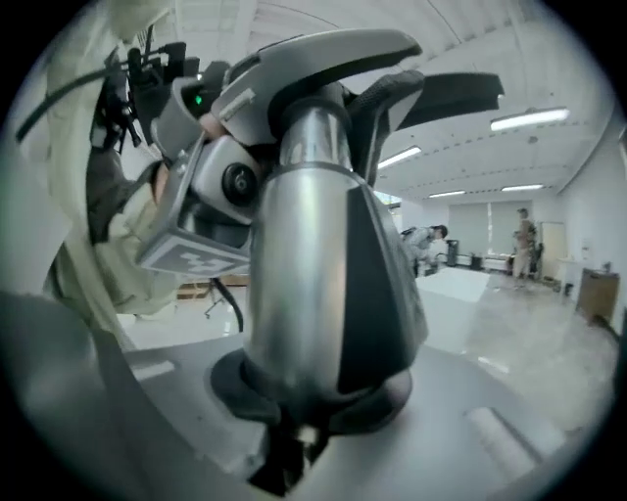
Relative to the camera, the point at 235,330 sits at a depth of 1.42 meters.
